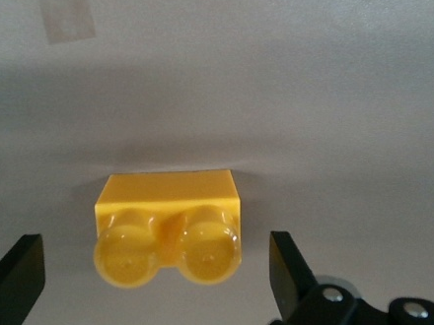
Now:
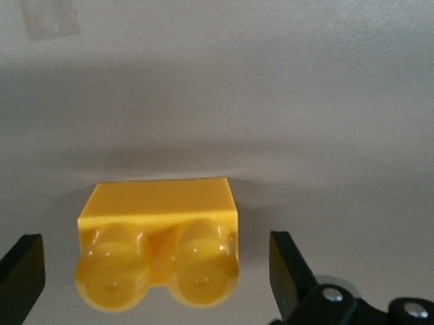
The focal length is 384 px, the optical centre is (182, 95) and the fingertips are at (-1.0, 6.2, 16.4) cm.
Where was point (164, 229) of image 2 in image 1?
[173, 214]
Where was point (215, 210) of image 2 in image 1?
[219, 198]
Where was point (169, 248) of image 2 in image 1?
[177, 231]
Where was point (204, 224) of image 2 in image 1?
[209, 209]
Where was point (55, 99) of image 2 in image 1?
[72, 97]
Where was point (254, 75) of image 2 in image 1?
[256, 75]
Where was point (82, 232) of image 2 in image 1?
[99, 217]
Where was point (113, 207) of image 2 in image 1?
[127, 195]
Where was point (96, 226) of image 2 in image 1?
[111, 211]
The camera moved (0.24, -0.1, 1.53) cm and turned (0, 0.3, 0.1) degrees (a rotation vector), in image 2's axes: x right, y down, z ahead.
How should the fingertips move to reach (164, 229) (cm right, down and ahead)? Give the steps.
Match in image 1: (173, 214)
Lens distortion: small
With the camera's turn undone = (173, 214) rotated by (0, -0.3, -0.1) degrees = (171, 214)
Parallax in y = 214 - 229 = -15 px
Pixels from centre = 214 - 95 = 119 px
Depth = (focal length · move down - pixels from centre · move ahead) / parallax = (384 · (-0.1) - 119 · 1.53) / (-15) = (-38.4 - 182.07) / (-15) = -220.47 / (-15) = 14.7 cm
Right of the camera = (x - centre x) · depth / focal length = (164 - 182) · 14.7 / 384 = -0.7 cm
Down from the camera = (y - centre y) · depth / focal length = (229 - 95) · 14.7 / 384 = 5.1 cm
Offset = (right, down, depth) - fingertips = (-0.7, 5.1, 14.7) - (-1.0, 6.2, 16.4) = (0.3, -1.1, -1.7) cm
Would closing now pinch that exact spot? maybe
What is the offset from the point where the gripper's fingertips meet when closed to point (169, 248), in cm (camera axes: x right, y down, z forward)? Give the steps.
Match in image 1: (177, 231)
Lens distortion: small
With the camera's turn undone = (177, 231) rotated by (0, -0.3, -0.1) degrees = (175, 231)
Parallax in y = 231 - 248 = -17 px
Pixels from centre = 231 - 95 = 136 px
Depth = (focal length · move down - pixels from centre · move ahead) / parallax = (384 · (-0.1) - 136 · 1.53) / (-17) = (-38.4 - 208.08) / (-17) = -246.48 / (-17) = 14.5 cm
Right of the camera = (x - centre x) · depth / focal length = (169 - 182) · 14.5 / 384 = -0.5 cm
Down from the camera = (y - centre y) · depth / focal length = (248 - 95) · 14.5 / 384 = 5.8 cm
Offset = (right, down, depth) - fingertips = (-0.5, 5.8, 14.5) - (-1.0, 6.2, 16.4) = (0.5, -0.4, -1.9) cm
Would closing now pinch that exact spot? yes
